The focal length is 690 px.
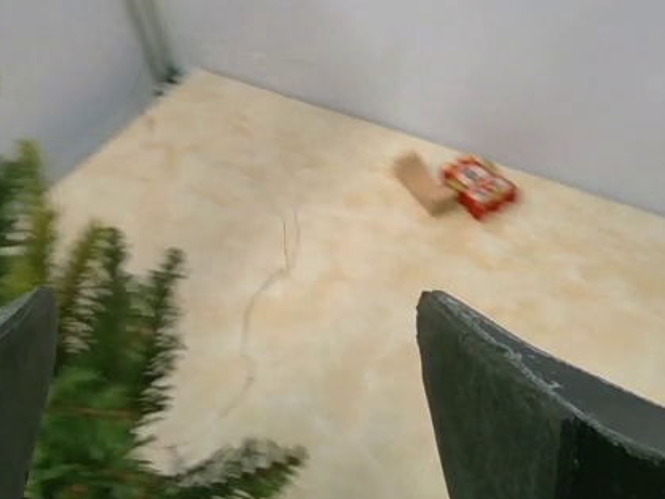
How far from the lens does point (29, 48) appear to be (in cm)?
77.2

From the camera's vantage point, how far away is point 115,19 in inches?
34.02

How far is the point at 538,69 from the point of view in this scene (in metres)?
0.648

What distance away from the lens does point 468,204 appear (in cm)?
69.9

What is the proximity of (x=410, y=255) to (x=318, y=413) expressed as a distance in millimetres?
184

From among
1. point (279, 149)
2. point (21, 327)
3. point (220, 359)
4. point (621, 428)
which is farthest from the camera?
point (279, 149)

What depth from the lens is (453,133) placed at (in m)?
0.759

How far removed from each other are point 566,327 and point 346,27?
1.234ft

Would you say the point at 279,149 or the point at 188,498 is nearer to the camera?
the point at 188,498

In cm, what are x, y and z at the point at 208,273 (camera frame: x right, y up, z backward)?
(-12.5, -2.4, -68.1)

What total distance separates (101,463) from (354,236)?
0.493 metres

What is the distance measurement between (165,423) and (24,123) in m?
0.448

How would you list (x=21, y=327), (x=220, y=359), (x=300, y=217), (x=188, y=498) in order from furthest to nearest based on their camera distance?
(x=300, y=217), (x=220, y=359), (x=188, y=498), (x=21, y=327)

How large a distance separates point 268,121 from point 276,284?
253mm

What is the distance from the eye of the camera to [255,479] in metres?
0.261

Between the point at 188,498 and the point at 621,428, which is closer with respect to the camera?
the point at 621,428

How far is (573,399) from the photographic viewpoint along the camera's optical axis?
93 millimetres

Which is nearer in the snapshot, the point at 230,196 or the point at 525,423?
the point at 525,423

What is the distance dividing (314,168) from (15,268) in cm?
55.5

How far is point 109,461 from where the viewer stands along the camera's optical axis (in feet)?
0.720

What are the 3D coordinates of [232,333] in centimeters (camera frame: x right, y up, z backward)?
(-9.3, -7.7, -63.1)

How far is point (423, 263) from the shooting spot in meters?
0.666

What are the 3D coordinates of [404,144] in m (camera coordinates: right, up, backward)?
(0.078, 0.118, -0.781)
